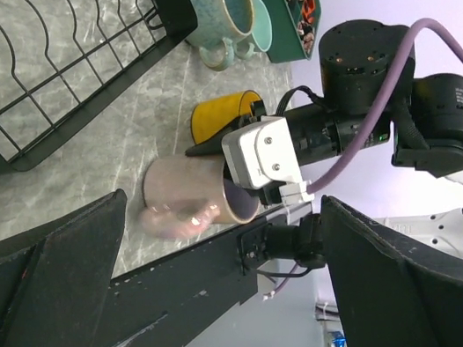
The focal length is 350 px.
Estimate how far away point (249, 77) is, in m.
0.672
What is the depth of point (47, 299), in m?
0.088
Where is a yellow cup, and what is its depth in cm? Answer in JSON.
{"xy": [212, 114], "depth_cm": 47.8}
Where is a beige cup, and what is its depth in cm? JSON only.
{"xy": [177, 179], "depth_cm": 37.3}
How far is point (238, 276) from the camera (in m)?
0.572
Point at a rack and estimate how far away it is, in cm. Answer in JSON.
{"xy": [62, 25], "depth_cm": 33.4}
